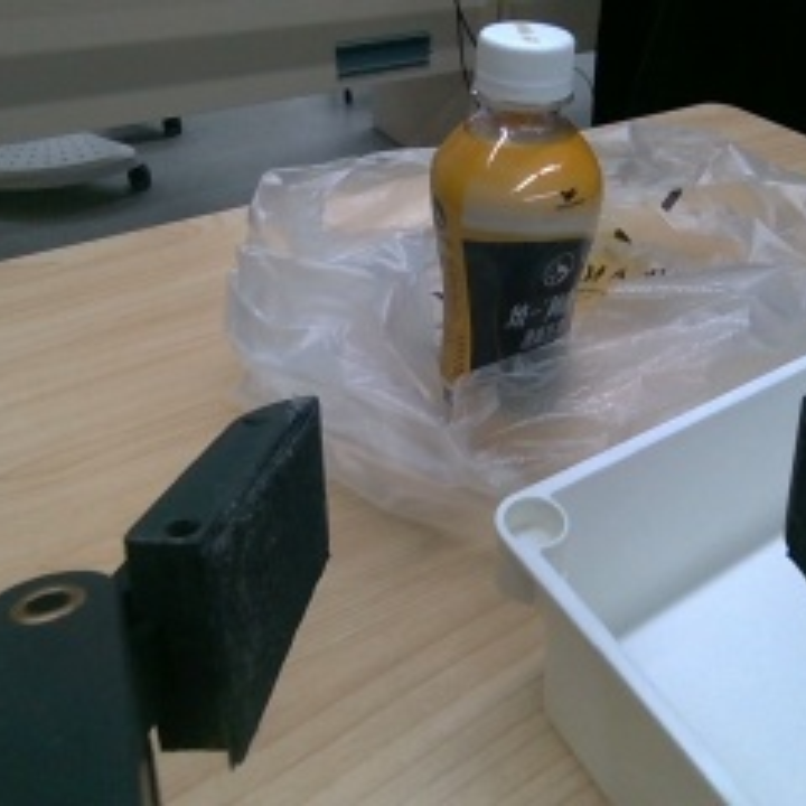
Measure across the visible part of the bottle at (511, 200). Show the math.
True span ≈ 5.6 cm
Endpoints: (431, 205), (602, 195)
Span in pixels = √((602 − 431)² + (205 − 195)²) = 171 px
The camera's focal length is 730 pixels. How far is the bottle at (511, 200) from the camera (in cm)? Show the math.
Distance from the camera = focal length × true span / span in pixels = 730 × 5.6 / 171 = 23.9 cm
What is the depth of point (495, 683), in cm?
23.8
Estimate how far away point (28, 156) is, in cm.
163.8
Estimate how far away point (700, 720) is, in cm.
23.0
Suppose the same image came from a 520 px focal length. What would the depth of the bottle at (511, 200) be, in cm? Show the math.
Distance from the camera = focal length × true span / span in pixels = 520 × 5.6 / 171 = 17.0 cm
